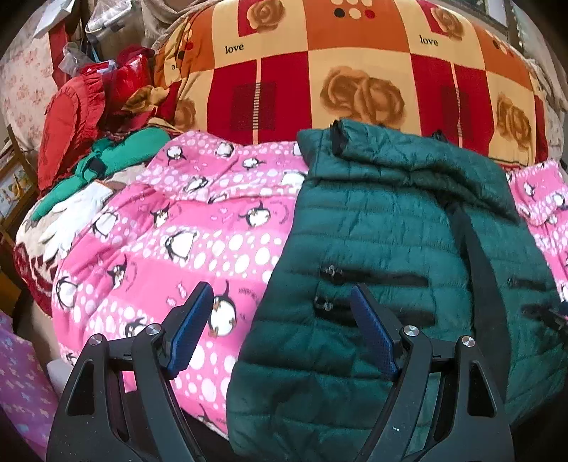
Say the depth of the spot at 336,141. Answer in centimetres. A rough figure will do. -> 32 centimetres
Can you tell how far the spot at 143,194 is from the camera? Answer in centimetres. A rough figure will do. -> 34 centimetres
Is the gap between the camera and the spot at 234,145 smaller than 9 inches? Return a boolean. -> false
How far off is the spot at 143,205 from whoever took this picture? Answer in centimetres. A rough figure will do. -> 33 centimetres
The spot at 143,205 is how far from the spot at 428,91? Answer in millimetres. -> 668 millimetres
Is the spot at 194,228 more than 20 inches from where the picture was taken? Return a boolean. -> false
